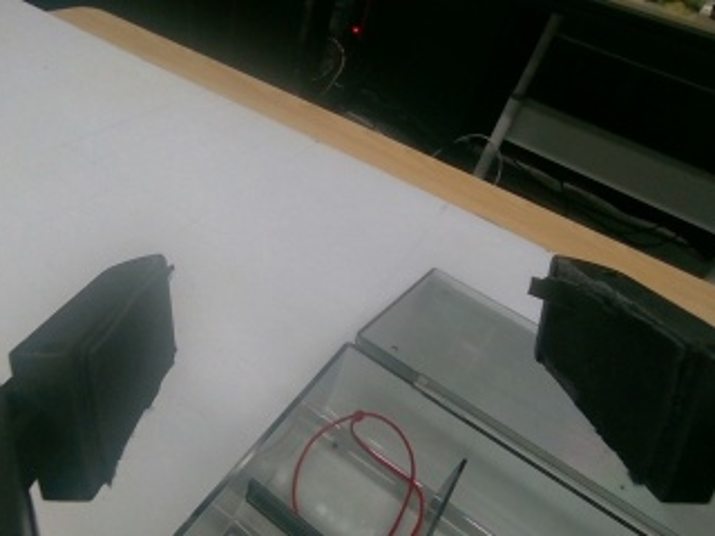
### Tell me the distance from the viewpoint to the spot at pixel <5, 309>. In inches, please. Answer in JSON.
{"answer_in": 8.5}

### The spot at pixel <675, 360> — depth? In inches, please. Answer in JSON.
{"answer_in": 2.8}

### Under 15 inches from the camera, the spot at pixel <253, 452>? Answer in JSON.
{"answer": true}

